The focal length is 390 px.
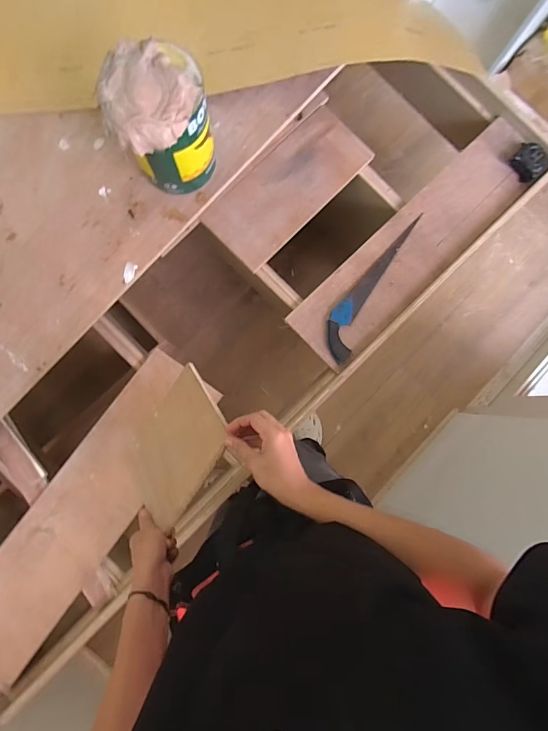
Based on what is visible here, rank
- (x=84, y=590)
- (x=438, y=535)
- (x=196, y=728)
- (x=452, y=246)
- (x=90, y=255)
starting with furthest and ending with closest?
(x=452, y=246) > (x=84, y=590) > (x=90, y=255) > (x=438, y=535) > (x=196, y=728)

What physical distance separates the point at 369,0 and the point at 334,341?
0.92m

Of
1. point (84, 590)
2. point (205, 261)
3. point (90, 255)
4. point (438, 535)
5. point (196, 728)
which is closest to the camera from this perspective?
point (196, 728)

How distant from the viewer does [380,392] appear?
4.698 ft

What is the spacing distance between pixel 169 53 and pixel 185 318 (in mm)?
888

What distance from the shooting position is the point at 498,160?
42.17 inches

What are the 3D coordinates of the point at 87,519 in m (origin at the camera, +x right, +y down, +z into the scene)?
(-0.445, 0.367, 0.926)

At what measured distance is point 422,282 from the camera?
1.05 meters

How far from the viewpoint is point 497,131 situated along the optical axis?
1.05 meters

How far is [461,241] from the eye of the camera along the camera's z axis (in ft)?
3.41

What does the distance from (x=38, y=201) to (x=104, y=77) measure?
1.060 feet

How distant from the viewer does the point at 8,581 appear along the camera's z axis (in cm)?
87.6

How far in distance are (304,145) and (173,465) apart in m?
0.90

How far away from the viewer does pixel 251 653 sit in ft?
0.98

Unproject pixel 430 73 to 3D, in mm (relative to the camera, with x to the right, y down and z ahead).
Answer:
(456, -854, 1133)

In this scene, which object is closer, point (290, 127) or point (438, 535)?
point (438, 535)

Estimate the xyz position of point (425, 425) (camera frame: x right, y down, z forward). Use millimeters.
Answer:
(561, 221, 1434)

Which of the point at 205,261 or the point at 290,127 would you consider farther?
the point at 205,261

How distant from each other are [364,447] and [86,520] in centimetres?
91.1

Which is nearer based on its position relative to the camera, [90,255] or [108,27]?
[90,255]

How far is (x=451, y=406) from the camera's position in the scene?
1.47m

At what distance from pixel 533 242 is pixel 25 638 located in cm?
204.2

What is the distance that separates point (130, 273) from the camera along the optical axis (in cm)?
82.7
